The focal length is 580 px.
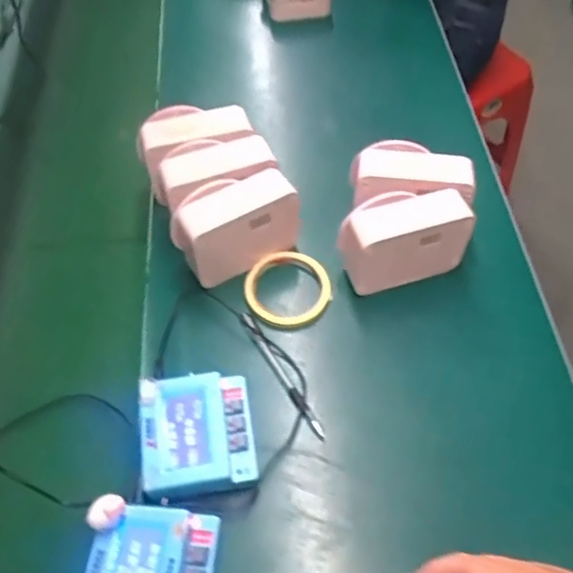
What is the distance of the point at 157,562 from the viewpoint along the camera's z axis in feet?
1.544

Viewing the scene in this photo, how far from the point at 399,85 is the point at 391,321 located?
517 millimetres

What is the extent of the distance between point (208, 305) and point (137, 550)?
24.7 cm

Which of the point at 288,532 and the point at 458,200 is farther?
the point at 458,200

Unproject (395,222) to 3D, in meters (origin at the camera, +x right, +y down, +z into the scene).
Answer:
(0.111, -0.065, 0.590)

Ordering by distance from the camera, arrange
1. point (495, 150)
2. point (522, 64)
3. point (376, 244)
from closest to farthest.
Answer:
1. point (376, 244)
2. point (522, 64)
3. point (495, 150)

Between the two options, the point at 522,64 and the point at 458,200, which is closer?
the point at 458,200

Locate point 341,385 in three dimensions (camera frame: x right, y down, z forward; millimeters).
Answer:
(58, 103, 608)

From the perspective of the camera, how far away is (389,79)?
0.990 meters

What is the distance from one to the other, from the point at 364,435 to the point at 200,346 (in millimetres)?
196

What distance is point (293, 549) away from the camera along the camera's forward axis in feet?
1.696

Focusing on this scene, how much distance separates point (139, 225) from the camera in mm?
826

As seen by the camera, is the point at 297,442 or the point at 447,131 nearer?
the point at 297,442

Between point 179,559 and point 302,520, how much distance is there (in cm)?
11.6

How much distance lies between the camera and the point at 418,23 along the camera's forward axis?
0.915 m

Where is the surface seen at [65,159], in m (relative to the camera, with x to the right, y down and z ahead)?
(-0.292, -0.168, 0.771)

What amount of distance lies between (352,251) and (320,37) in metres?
0.517

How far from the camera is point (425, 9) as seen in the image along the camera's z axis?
92.6 centimetres

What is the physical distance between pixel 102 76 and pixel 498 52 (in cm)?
83.7

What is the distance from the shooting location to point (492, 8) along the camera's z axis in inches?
43.95

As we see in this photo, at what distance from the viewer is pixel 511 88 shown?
1.272 m

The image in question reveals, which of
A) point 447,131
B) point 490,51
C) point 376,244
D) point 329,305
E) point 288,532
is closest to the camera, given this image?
point 288,532

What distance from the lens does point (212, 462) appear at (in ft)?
1.681
